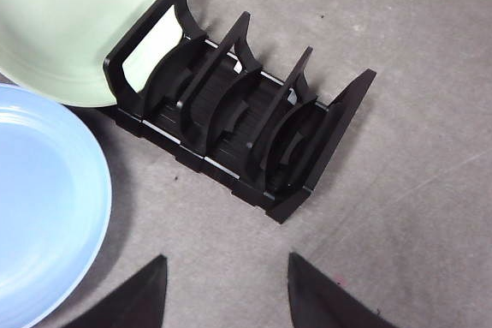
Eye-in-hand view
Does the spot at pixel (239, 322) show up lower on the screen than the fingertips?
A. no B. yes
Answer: B
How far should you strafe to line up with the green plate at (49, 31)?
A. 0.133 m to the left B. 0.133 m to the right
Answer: A
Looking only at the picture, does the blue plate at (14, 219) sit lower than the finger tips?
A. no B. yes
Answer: A
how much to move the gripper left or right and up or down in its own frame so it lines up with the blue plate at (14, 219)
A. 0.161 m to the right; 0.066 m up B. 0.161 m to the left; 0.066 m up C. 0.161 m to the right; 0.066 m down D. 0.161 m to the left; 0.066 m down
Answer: D
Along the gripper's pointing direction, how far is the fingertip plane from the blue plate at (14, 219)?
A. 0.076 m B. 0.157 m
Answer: B
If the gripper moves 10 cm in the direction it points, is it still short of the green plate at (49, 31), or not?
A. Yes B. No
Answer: A
